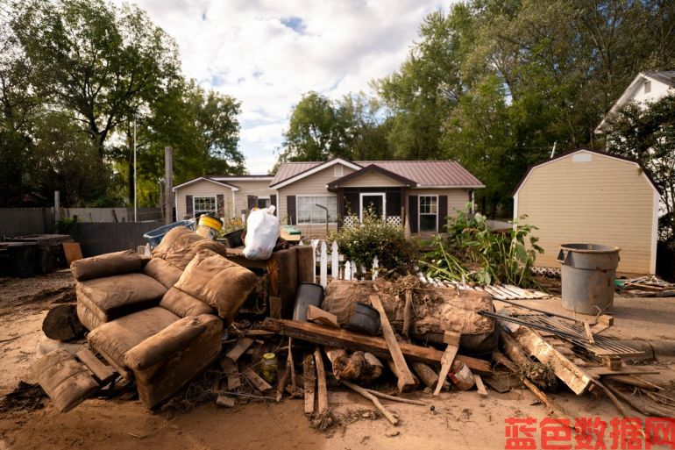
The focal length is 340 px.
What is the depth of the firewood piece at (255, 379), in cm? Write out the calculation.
Edges: (244, 369), (268, 391)
Actual size: about 34.3 cm
Size in pixels = sqrt((268 - 244)^2 + (391 - 369)^2) = 33 px
Depth = focal length * actual size / size in pixels = 340 * 34.3 / 33 = 353.4 cm
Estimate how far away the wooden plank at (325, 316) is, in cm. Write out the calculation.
Edges: (306, 314), (339, 324)
Actual size: about 39.8 cm
Size in pixels = sqrt((339 - 306)^2 + (324 - 314)^2) = 34 px
Depth = focal length * actual size / size in pixels = 340 * 39.8 / 34 = 398.0 cm
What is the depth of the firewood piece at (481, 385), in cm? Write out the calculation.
Edges: (476, 374), (484, 396)
Actual size: about 24.5 cm
Size in pixels = sqrt((484 - 476)^2 + (396 - 374)^2) = 23 px
Depth = focal length * actual size / size in pixels = 340 * 24.5 / 23 = 362.2 cm
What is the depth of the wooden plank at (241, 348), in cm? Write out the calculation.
Edges: (249, 338), (229, 359)
Actual size: about 34.1 cm
Size in pixels = sqrt((249 - 229)^2 + (359 - 338)^2) = 29 px
Depth = focal length * actual size / size in pixels = 340 * 34.1 / 29 = 399.8 cm
